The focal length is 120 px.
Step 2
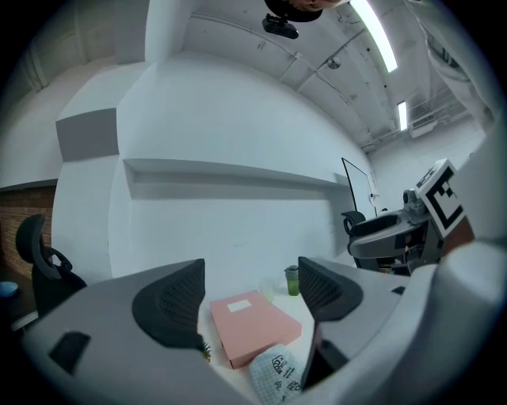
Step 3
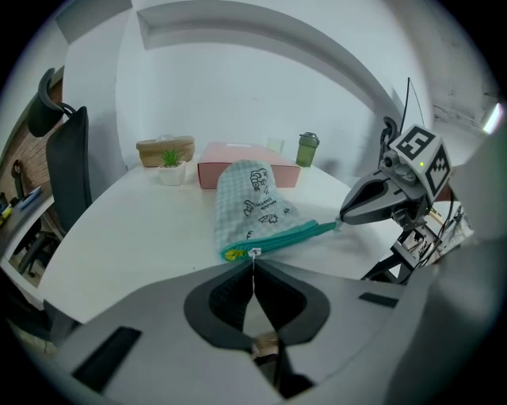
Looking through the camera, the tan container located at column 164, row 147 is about 13 in away.
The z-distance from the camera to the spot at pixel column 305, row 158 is 20 in.
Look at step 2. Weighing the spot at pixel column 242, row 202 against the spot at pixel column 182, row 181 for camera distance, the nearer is the spot at pixel column 182, row 181.
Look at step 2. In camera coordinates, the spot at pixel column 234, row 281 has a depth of 24 in.
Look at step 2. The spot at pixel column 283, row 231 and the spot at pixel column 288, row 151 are 24 in apart.
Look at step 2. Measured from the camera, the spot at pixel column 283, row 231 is 34 in away.
